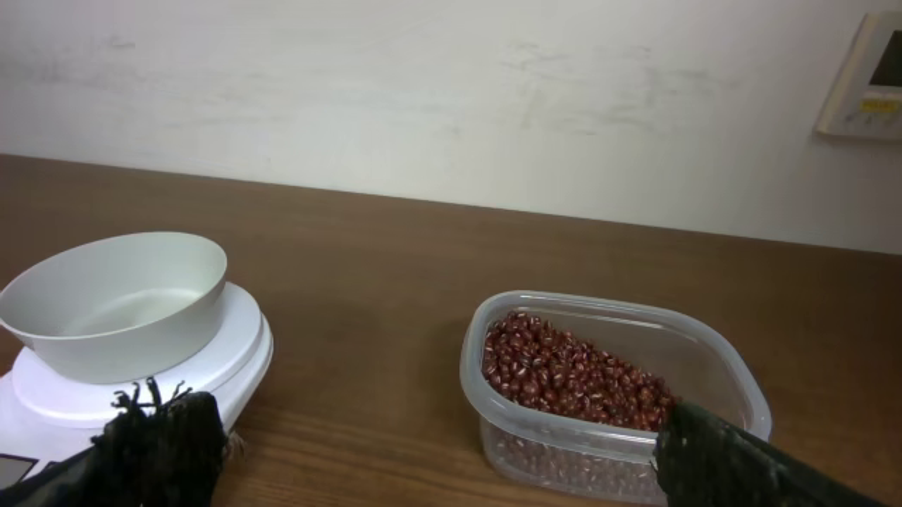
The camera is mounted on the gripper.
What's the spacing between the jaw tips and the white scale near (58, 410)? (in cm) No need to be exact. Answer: 27cm
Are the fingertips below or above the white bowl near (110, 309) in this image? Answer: below
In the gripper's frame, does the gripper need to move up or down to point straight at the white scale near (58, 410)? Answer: down
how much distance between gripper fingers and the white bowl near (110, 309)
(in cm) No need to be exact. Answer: 33cm
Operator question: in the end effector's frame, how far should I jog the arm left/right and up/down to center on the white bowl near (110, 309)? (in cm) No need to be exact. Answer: 24cm to the left, 10cm down
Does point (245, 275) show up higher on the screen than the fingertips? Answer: yes
